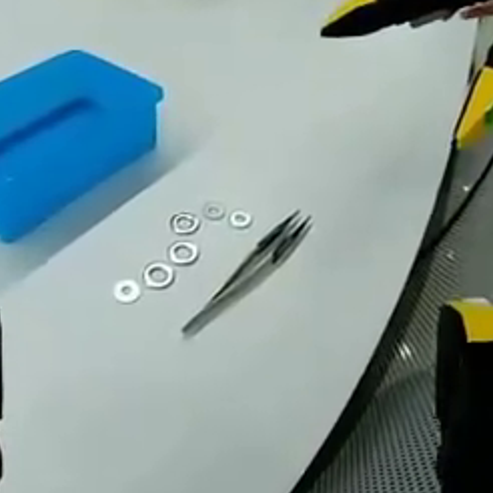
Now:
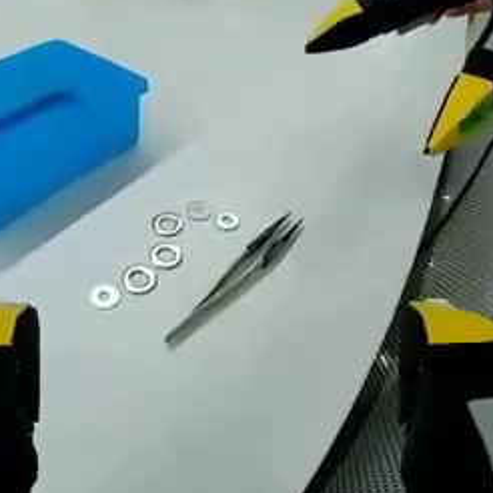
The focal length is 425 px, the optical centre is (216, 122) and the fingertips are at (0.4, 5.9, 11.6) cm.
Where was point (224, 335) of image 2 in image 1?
[236, 325]
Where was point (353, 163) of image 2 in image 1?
[363, 160]
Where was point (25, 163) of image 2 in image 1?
[50, 170]
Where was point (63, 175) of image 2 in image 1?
[85, 180]
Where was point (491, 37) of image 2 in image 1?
out of view
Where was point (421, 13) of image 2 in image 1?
[435, 8]
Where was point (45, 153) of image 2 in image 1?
[68, 160]
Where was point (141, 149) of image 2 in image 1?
[158, 153]
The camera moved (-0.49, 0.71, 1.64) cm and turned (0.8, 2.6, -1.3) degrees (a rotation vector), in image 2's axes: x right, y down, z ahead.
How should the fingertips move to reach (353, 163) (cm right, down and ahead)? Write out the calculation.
Same point in image 1: (363, 160)
Lens distortion: too large to triangulate
Estimated depth ≈ 33.3 cm
Right of the camera ≈ 11.2 cm
Down from the camera ≈ 3.3 cm
From the fingertips = (right, down, depth) - fingertips = (11.2, 3.3, 33.3) - (0.4, 5.9, 11.6) = (10.8, -2.6, 21.7) cm
Would the fingertips close on that exact spot? no
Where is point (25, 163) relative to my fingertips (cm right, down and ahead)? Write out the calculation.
Same point in image 1: (50, 170)
Lens distortion: too large to triangulate
Estimated depth ≈ 23.8 cm
Right of the camera ≈ -11.6 cm
Down from the camera ≈ 2.5 cm
From the fingertips = (right, down, depth) - fingertips = (-11.6, 2.5, 23.8) - (0.4, 5.9, 11.6) = (-12.0, -3.4, 12.2) cm
Would the fingertips close on that exact spot? no
